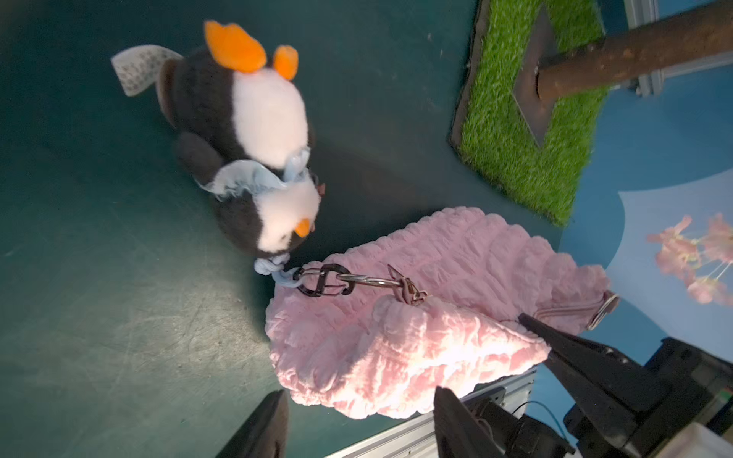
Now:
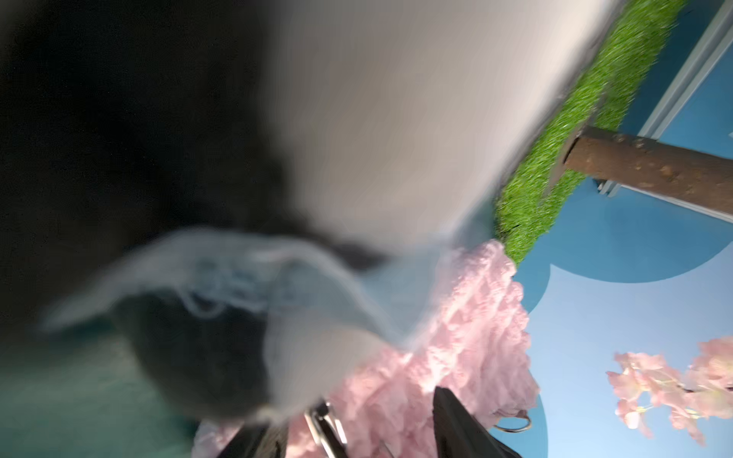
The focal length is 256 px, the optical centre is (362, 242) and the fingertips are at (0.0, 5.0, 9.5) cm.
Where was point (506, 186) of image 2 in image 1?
[460, 144]
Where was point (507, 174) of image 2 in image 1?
[455, 135]
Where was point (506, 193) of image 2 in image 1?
[466, 149]
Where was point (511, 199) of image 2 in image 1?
[476, 151]
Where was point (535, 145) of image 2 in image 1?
[470, 104]
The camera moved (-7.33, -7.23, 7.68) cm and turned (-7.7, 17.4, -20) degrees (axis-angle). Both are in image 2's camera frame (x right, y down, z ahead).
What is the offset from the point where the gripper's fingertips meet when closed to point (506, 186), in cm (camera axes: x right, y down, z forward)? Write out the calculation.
Match in image 1: (460, 144)
Lens distortion: small
Corrected for the turn = (460, 144) rotated by (7.7, -17.4, 20) degrees = (414, 139)
Shift in x = 414 − 506 = -92 px
Pixels from centre = 414 − 362 = 52 px
Depth = (focal length × move right − pixels from centre × move ahead) ÷ shift = (256 × (-7.33) − 52 × 7.68) ÷ (-92) = (-1876.48 − 399.36) ÷ (-92) = -2275.84 ÷ (-92) = 24.7 cm
Right of the camera ≈ 13.8 cm
Down from the camera ≈ -5.1 cm
Offset = (right, down, depth) − fingertips = (13.8, -5.1, 24.7) − (0.0, 5.0, 9.5) = (13.8, -10.1, 15.2) cm
Between the fingers? no
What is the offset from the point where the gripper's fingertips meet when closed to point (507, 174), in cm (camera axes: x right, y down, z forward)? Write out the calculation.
Match in image 1: (455, 135)
Lens distortion: small
Corrected for the turn = (455, 135) rotated by (7.7, -17.4, 20) degrees = (413, 128)
Shift in x = 413 − 507 = -94 px
Pixels from centre = 413 − 362 = 51 px
Depth = (focal length × move right − pixels from centre × move ahead) ÷ shift = (256 × (-7.33) − 51 × 7.68) ÷ (-94) = (-1876.48 − 391.68) ÷ (-94) = -2268.16 ÷ (-94) = 24.1 cm
Right of the camera ≈ 13.7 cm
Down from the camera ≈ -6.0 cm
Offset = (right, down, depth) − fingertips = (13.7, -6.0, 24.1) − (0.0, 5.0, 9.5) = (13.7, -11.0, 14.6) cm
Between the fingers? no
